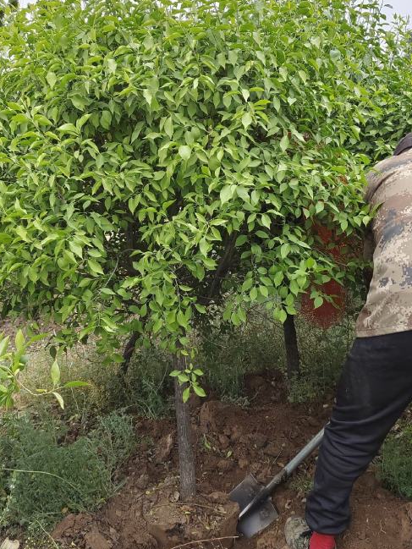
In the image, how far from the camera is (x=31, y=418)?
4263 mm

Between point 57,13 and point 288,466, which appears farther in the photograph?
point 288,466

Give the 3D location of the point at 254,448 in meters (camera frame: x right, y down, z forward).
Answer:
(0.29, 1.03, 3.72)

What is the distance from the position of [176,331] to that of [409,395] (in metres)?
1.02

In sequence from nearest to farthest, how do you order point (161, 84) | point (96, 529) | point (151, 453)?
point (161, 84) → point (96, 529) → point (151, 453)

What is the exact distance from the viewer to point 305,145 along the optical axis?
2.74m

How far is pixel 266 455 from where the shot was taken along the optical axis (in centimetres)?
368

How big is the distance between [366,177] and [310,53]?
2.06 feet

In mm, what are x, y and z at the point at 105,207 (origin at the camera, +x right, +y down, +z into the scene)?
(-467, -312, 2866)

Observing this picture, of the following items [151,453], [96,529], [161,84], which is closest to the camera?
[161,84]

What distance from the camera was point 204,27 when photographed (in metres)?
2.57

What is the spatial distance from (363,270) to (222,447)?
134cm

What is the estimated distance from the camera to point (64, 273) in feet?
8.33

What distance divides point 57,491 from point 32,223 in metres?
1.59

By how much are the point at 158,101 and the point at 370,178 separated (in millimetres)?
1094

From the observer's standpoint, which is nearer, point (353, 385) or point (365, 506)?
point (353, 385)

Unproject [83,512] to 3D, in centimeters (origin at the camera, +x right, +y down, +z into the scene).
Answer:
(-63, 121, 323)

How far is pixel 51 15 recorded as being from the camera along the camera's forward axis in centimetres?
268

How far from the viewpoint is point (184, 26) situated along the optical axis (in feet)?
8.46

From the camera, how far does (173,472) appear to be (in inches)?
141

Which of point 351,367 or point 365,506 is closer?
point 351,367

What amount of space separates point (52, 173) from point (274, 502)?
81.6 inches

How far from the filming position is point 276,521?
3219 mm
